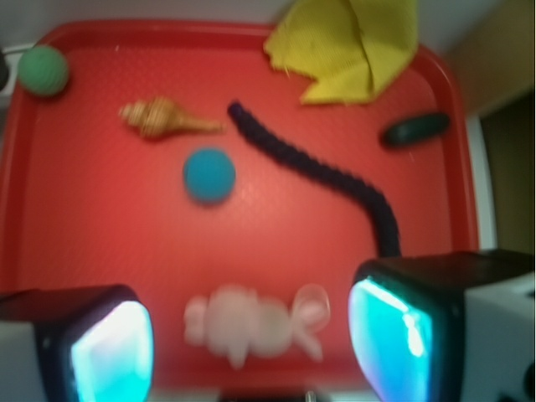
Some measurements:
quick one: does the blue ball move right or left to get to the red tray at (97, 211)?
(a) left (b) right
a
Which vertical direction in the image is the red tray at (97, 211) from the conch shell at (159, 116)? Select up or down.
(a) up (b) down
b
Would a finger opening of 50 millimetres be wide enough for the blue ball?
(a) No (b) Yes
b
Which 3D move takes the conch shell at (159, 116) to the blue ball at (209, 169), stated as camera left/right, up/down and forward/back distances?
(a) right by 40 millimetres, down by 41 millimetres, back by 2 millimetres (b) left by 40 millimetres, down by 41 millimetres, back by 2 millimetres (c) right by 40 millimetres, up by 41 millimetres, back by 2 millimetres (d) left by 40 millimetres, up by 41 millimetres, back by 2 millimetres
a
